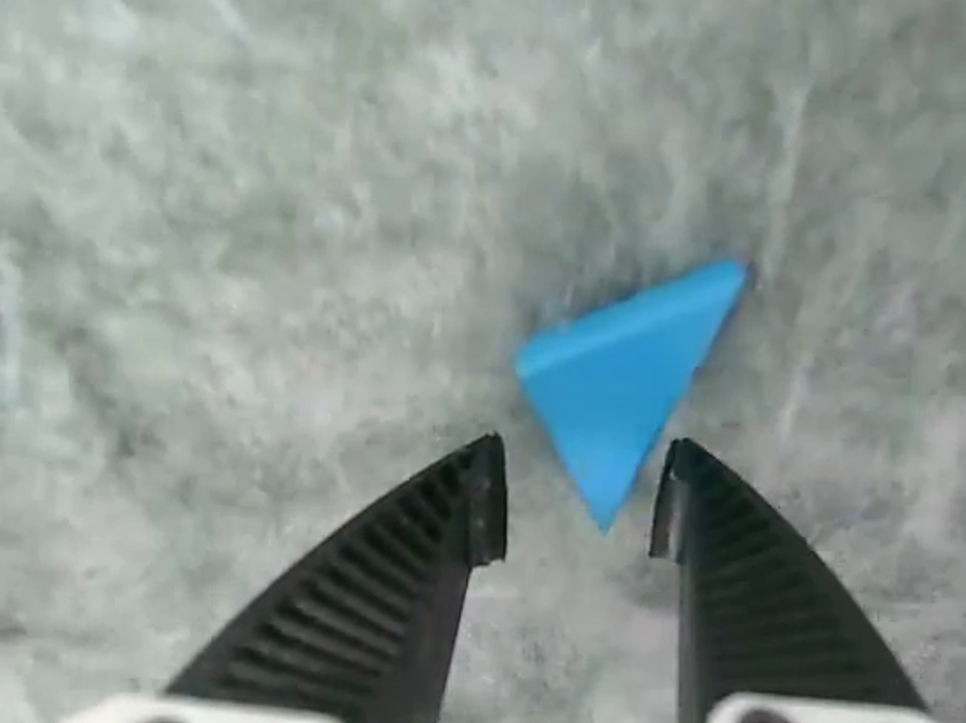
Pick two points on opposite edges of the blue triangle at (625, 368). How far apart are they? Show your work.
True span ≈ 2.1 cm
Endpoints: (554, 328), (677, 398)
Apparent span = √((677 − 554)² + (398 − 328)²) = 142 px
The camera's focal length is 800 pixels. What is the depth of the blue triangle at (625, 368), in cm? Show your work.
Distance from the camera = focal length × true span ÷ apparent span = 800 × 2.1 ÷ 142 = 11.8 cm
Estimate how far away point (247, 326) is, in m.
0.12
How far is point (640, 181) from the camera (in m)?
0.11
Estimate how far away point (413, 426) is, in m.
0.13
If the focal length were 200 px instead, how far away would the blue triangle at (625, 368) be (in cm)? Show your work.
Distance from the camera = focal length × true span ÷ apparent span = 200 × 2.1 ÷ 142 = 3.0 cm
